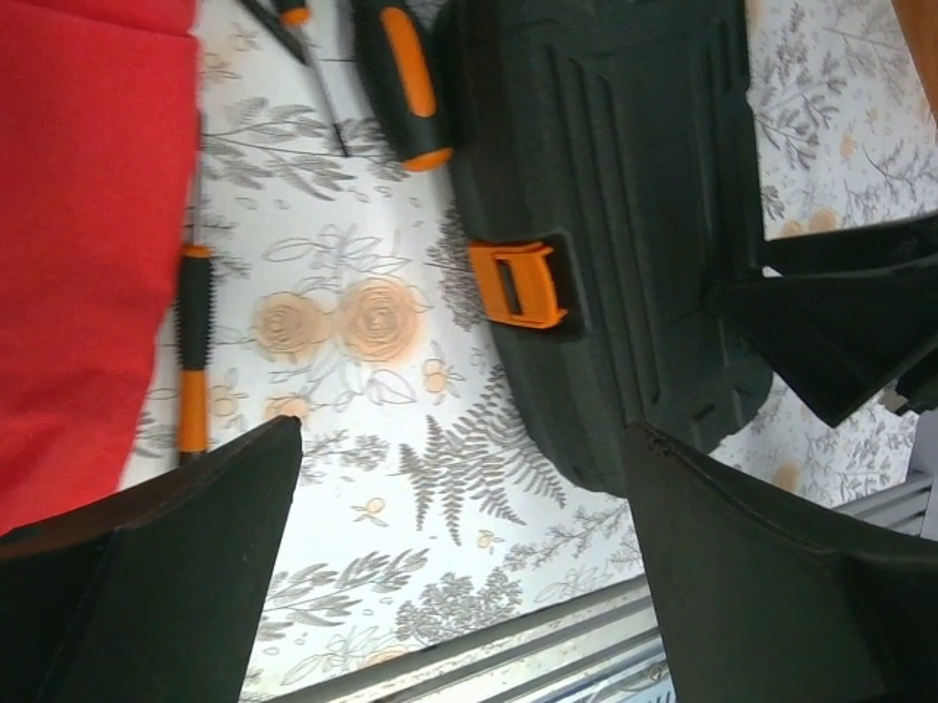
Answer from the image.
1. Suppose the image is mirrored so that its top and bottom trade places. Is the thin screwdriver near (192, 366) then on the left or right side?
left
2. If you packed items into a bag while scanning the picture left to right, would the thicker screwdriver near (403, 81) go in after the thin screwdriver near (192, 366)?
yes
3. If this photo were flipped horizontally, which side would the red cloth near (74, 220) be on, right or left?
right
4. Poking the red cloth near (74, 220) so it moves away from the image's vertical centre line: left or right side?
right
